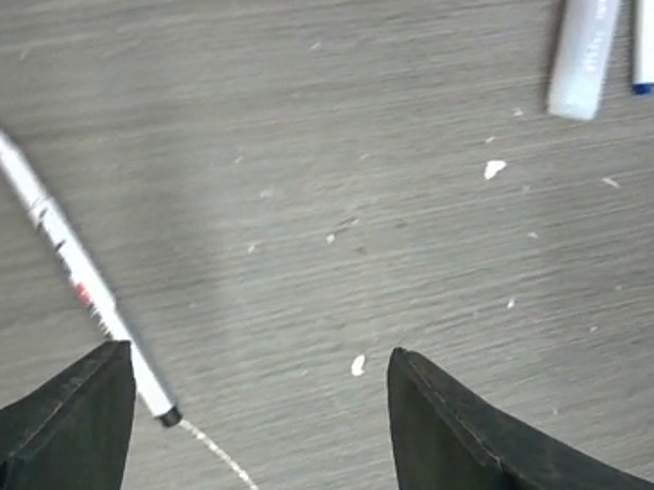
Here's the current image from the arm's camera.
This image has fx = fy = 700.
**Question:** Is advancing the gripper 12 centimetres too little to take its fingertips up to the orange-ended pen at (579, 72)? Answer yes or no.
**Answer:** yes

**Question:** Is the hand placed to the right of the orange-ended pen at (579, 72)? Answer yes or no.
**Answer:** no

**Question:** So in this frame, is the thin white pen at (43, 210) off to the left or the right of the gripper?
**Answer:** left

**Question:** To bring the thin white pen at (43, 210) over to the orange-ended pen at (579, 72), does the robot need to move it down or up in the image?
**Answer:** up

